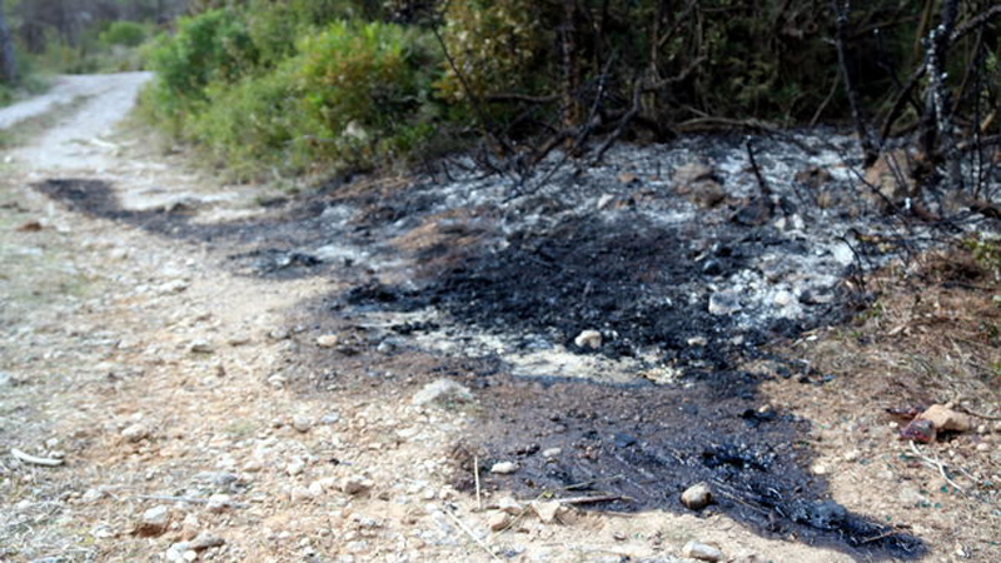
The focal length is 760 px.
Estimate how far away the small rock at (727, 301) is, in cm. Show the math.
Opposite edges: (707, 306), (742, 306)
Physical size ≈ 15.5 cm
Size in pixels = 742 − 707 = 35 px
Distance = focal length × physical size ÷ size in pixels = 760 × 15.5 ÷ 35 = 336.6 cm
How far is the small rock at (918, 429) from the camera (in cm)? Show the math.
Opposite edges: (899, 430), (937, 432)
Physical size ≈ 11.8 cm
Size in pixels = √((937 − 899)² + (432 − 430)²) = 38 px
Distance = focal length × physical size ÷ size in pixels = 760 × 11.8 ÷ 38 = 236.0 cm
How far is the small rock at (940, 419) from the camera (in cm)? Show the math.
Opposite edges: (924, 410), (969, 430)
Physical size ≈ 15.4 cm
Size in pixels = √((969 − 924)² + (430 − 410)²) = 49 px
Distance = focal length × physical size ÷ size in pixels = 760 × 15.4 ÷ 49 = 238.9 cm
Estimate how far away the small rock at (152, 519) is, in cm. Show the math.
Opposite edges: (135, 524), (169, 524)
Physical size ≈ 9.4 cm
Size in pixels = 169 − 135 = 34 px
Distance = focal length × physical size ÷ size in pixels = 760 × 9.4 ÷ 34 = 210.1 cm
